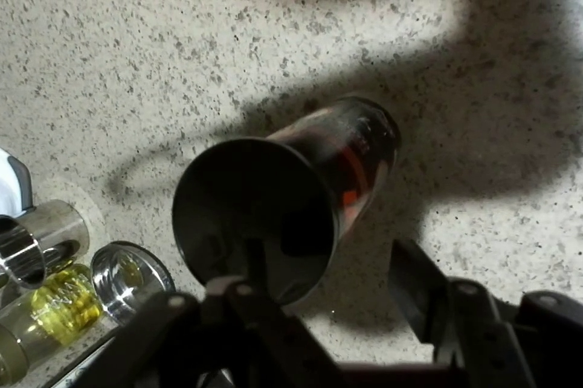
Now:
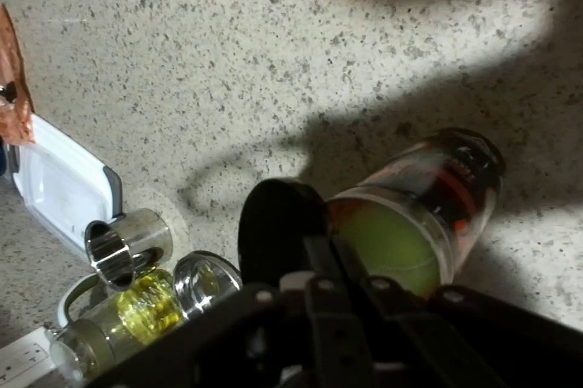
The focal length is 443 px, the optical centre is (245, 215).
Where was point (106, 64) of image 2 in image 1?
[3, 44]
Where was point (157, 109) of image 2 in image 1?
[62, 92]
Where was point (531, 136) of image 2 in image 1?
[426, 109]
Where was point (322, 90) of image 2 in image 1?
[231, 67]
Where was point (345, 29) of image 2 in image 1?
[249, 4]
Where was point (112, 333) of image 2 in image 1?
[24, 335]
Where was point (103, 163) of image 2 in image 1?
[7, 153]
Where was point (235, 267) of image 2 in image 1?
[155, 255]
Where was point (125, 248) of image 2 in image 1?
[35, 243]
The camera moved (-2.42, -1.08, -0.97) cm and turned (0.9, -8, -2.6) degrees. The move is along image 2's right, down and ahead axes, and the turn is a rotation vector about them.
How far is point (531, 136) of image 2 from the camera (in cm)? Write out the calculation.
Match in image 1: (426, 109)
Lens distortion: small
Without the rotation = (426, 109) rotated by (-0.9, 8, 2.6) degrees = (507, 119)
Parallax in x = 507 - 531 = -24 px
Pixels from centre = 507 - 245 = 262 px
Depth = (focal length * move right - pixels from centre * move ahead) / parallax = (443 * (-2.42) - 262 * (-0.97)) / (-24) = (-1072.06 - (-254.14)) / (-24) = -817.92 / (-24) = 34.1 cm
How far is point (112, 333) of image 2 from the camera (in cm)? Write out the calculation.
Match in image 1: (24, 335)
Lens distortion: small
Without the rotation = (24, 335) rotated by (-0.9, 8, 2.6) degrees = (91, 327)
Parallax in x = 91 - 112 = -21 px
Pixels from centre = 91 - 245 = -154 px
Depth = (focal length * move right - pixels from centre * move ahead) / parallax = (443 * (-2.42) - (-154) * (-0.97)) / (-21) = (-1072.06 - 149.38) / (-21) = -1221.44 / (-21) = 58.2 cm
